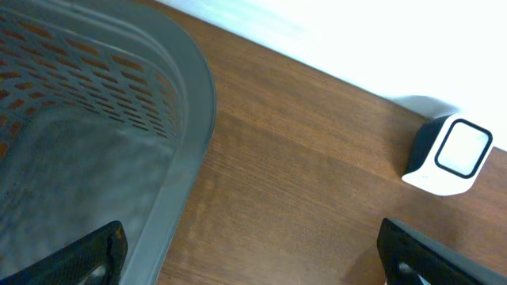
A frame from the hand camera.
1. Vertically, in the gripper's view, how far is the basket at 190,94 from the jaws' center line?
29 mm up.
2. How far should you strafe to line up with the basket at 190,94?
39 mm left or so.
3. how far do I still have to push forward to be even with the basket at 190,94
Something like 86 mm.
